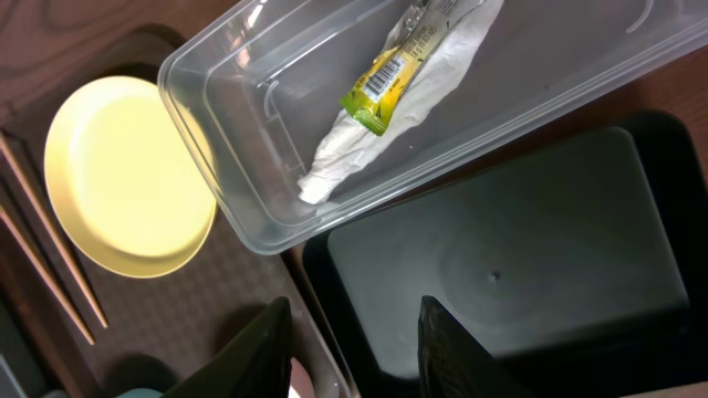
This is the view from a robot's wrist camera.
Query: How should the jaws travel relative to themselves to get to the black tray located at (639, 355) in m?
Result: The black tray located at (639, 355) is 0.225 m to the right, 0.156 m down and 0.131 m forward.
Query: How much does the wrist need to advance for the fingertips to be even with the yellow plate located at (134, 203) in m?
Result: Around 0.241 m forward.
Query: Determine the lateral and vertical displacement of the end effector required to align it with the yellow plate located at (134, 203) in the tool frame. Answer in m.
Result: The sideways and vertical offset from the gripper's axis to the yellow plate located at (134, 203) is 0.213 m to the left and 0.079 m down.
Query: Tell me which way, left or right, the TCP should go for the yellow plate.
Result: Hmm, left.
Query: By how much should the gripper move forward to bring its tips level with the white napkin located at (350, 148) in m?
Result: Approximately 0.196 m.
